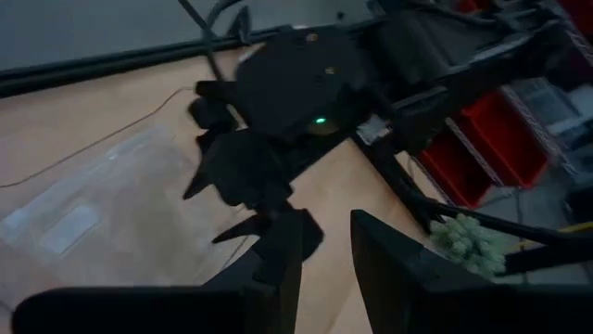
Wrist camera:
Question: Please tell me the depth of point (91, 109) as seen from the camera.
Options: 7.8 inches | 14.8 inches
Answer: 14.8 inches

Question: Could you tell me how far apart point (452, 172) and point (89, 217) really are?
Options: 33.1 inches | 137.0 inches | 85.3 inches | 53.1 inches
Answer: 85.3 inches

Question: Could you figure out which of point (89, 217) and point (201, 231) is farther away?
Options: point (201, 231) | point (89, 217)
Answer: point (201, 231)

Question: Need depth of point (519, 187) from the camera.
Options: 71.0 inches | 39.7 inches | 22.2 inches
Answer: 71.0 inches

Question: Find the distance between point (537, 151) and the camera.
Options: 38.5 inches | 20.6 inches | 134.6 inches | 71.9 inches
Answer: 71.9 inches

Question: Not the pixel distance, the real one: how far is point (378, 320) from point (519, 187)?
Options: 85.7 inches | 178.2 inches
Answer: 85.7 inches

Question: How far away does point (378, 320) sit from the point where this was shot?
Options: 3.1 inches | 4.4 inches | 2.1 inches | 6.3 inches
Answer: 3.1 inches

Question: Please tell me the depth of point (452, 172) as seen from the camera.
Options: 158.7 inches | 81.2 inches
Answer: 81.2 inches

